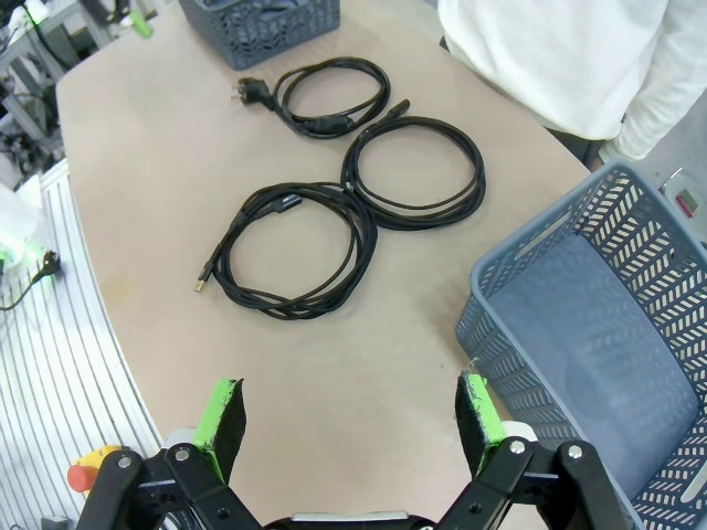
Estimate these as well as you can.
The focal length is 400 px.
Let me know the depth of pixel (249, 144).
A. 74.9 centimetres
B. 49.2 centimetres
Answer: B
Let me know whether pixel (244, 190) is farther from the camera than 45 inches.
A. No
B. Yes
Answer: A
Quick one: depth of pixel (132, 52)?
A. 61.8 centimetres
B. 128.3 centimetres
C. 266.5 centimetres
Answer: A
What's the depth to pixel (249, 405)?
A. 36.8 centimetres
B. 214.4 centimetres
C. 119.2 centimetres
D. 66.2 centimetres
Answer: A
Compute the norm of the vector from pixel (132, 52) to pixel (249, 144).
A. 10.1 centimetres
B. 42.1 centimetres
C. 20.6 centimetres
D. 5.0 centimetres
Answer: B
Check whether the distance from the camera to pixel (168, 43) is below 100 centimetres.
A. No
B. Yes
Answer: B
